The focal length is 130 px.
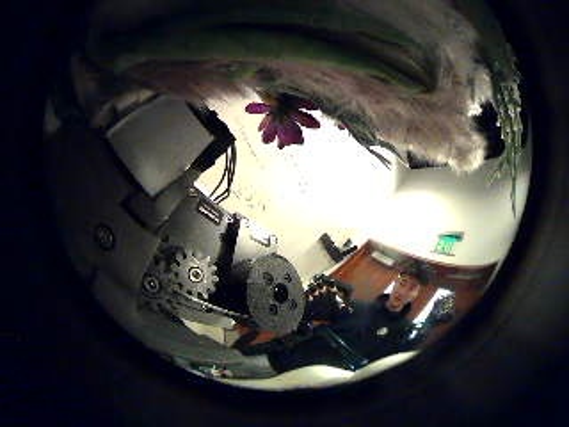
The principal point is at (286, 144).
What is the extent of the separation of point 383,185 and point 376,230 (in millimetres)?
598

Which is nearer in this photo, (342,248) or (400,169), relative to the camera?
(342,248)

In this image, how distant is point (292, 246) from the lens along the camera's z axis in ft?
3.482

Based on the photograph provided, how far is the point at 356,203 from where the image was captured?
1338mm

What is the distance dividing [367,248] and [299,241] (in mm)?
811

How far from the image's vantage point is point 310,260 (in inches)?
42.02

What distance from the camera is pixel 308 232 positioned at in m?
1.130

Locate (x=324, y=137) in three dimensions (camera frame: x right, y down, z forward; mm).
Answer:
(392, -67, 1367)

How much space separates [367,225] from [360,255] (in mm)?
395

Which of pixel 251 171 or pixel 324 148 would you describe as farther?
pixel 324 148

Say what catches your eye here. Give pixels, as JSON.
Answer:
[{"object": "purple flower", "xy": [285, 120]}]

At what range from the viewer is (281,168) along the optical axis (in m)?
1.178

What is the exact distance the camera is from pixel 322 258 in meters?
1.101

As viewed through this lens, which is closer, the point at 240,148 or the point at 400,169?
the point at 240,148

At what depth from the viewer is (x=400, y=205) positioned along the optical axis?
50.89 inches

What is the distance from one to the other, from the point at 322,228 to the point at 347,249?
0.395 metres

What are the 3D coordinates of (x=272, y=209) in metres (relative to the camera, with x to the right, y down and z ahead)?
(-0.118, 0.558, 1.089)

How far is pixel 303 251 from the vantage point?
1.074 m
